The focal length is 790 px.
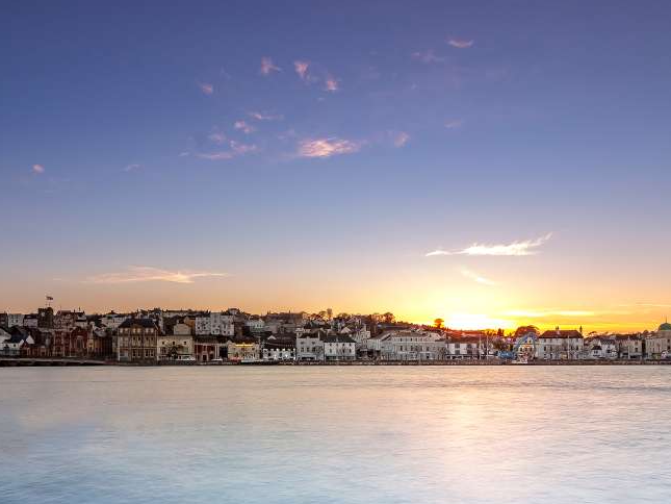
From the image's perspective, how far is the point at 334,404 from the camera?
137ft

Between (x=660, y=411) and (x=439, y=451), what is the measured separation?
62.0ft

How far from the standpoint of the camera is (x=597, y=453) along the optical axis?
22.4 m

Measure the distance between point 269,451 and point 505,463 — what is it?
6.49 meters

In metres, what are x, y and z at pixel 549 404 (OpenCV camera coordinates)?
(11.44, 8.19, 42.73)

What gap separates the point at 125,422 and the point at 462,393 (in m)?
29.2

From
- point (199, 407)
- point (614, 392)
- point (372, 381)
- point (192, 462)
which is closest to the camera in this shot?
point (192, 462)

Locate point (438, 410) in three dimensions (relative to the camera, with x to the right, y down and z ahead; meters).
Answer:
(4.93, 7.65, 38.01)

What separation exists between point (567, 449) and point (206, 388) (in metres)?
39.7

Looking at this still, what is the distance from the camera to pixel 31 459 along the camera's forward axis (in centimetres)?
2071

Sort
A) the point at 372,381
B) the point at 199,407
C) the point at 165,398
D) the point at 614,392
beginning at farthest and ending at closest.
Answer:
the point at 372,381 → the point at 614,392 → the point at 165,398 → the point at 199,407

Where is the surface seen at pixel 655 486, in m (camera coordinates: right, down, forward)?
(6.81, 5.02, 17.12)

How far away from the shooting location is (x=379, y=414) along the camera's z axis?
3532cm

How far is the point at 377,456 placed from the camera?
21.6m

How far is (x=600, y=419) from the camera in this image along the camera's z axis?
3340cm

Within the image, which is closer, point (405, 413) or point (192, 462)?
point (192, 462)

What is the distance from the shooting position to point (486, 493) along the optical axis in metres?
16.7

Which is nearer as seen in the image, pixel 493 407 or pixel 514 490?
pixel 514 490

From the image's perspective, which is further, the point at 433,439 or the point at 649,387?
the point at 649,387

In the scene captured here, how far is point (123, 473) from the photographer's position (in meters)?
18.6

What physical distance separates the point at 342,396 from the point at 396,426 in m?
20.1

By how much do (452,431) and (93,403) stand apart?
21.9 meters

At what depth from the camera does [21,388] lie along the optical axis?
190 feet
